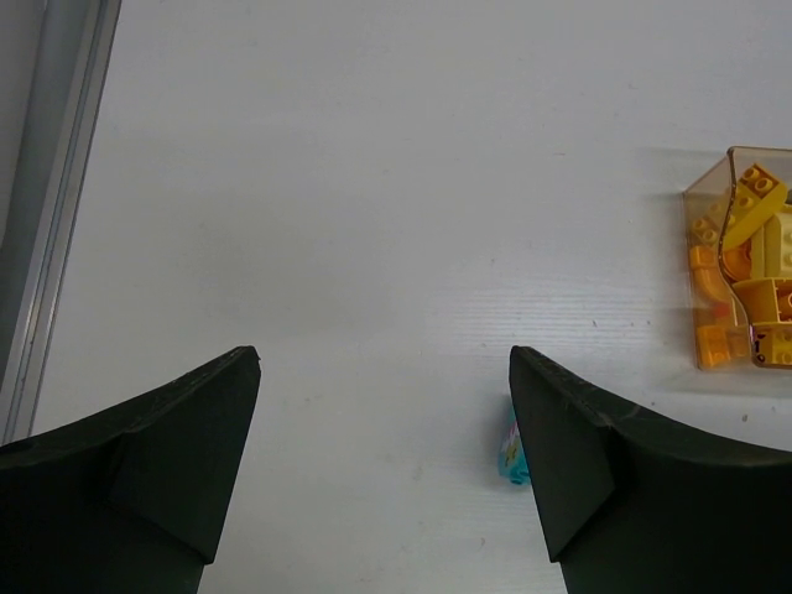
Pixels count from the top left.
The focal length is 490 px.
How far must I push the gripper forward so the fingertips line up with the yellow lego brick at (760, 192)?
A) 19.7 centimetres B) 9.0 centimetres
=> A
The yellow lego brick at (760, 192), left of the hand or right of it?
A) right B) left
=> A
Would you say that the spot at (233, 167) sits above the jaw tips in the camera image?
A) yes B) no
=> A
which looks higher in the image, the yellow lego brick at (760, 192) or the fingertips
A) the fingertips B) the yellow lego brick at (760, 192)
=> B
